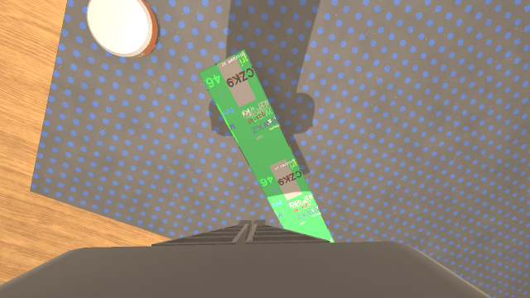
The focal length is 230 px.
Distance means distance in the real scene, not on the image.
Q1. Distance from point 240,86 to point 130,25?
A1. about 26 cm

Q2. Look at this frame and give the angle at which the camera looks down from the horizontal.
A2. about 71°

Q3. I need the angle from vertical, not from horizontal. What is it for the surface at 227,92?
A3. about 90°

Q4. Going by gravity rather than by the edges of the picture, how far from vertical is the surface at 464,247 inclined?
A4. about 90°

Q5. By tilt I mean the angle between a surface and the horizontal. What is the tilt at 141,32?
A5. about 0°

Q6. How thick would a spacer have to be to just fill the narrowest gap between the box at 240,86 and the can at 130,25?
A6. about 11 cm

